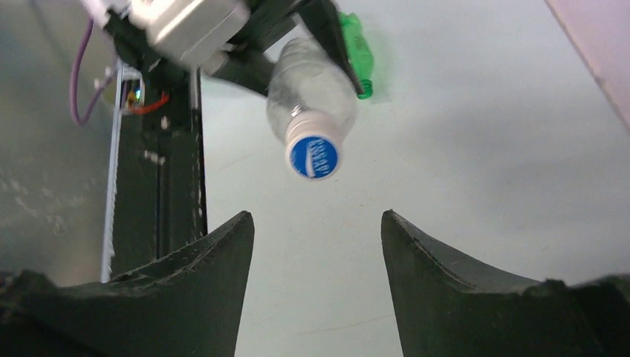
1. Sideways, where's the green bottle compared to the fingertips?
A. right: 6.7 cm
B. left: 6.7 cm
A
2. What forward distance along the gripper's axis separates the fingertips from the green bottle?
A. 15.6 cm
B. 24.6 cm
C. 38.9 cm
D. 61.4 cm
C
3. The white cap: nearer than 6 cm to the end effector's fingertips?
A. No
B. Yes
B
